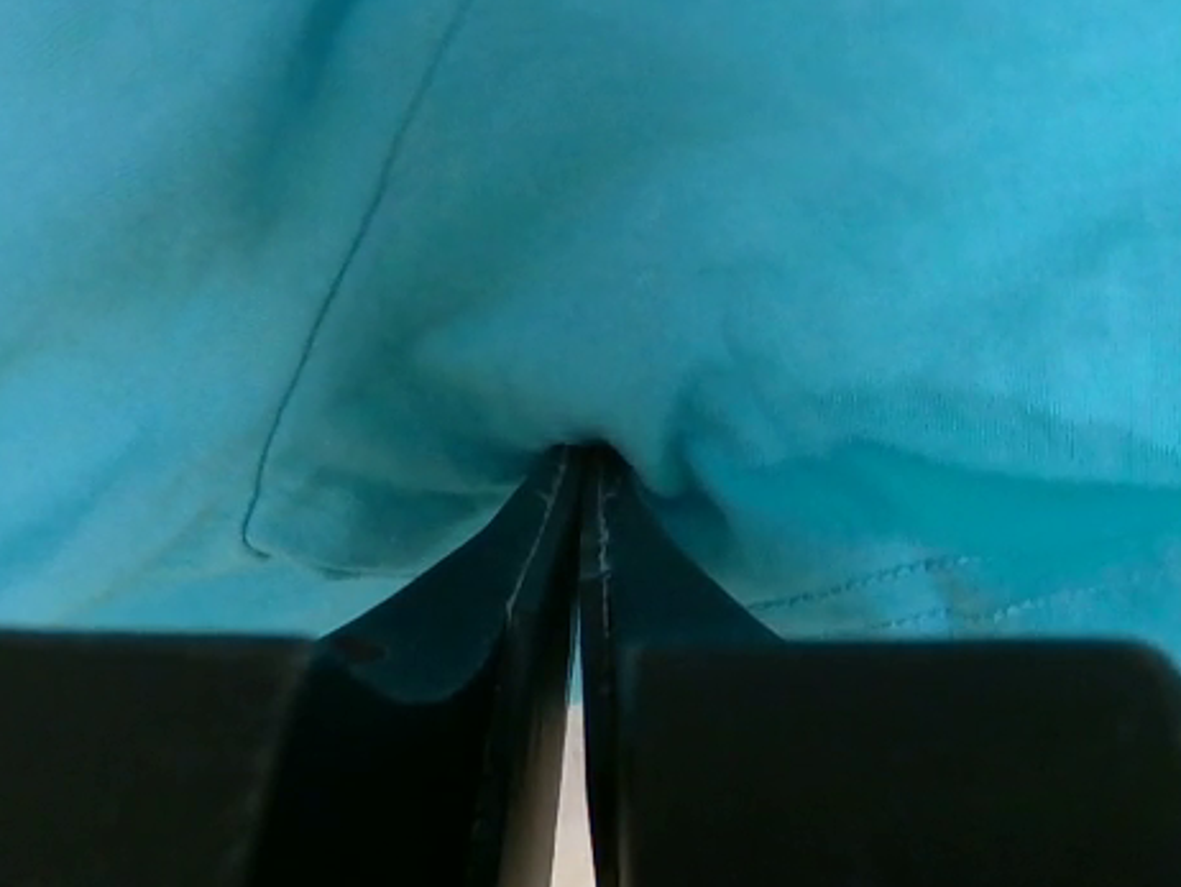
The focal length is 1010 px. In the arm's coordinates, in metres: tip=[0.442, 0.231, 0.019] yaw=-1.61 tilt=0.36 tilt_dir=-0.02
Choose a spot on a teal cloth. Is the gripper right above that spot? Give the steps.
Teal cloth: pixel (908, 136)
Spot straight below the gripper: (584, 468)
Offset right in the image ≈ 0.041 m
Offset up in the image ≈ 0.052 m
Image right, in the arm's axes = (cos(yaw), sin(yaw)) = (cos(-1.61), sin(-1.61)) = (-0.039, -0.999)
Image up, in the arm's axes = (-sin(yaw), cos(yaw)) = (0.999, -0.039)
Move = offset right * image right + offset up * image up = 0.041 * (-0.039, -0.999) + 0.052 * (0.999, -0.039) = (0.050, -0.043) m
Target = tip + move = (0.442, 0.231) + (0.050, -0.043) = (0.492, 0.188) m
Distance to move = sqrt(0.050^2 + (-0.043)^2) = 0.066 m
Lined up (within 0.02 m)? 0.066 >= 0.02, so no
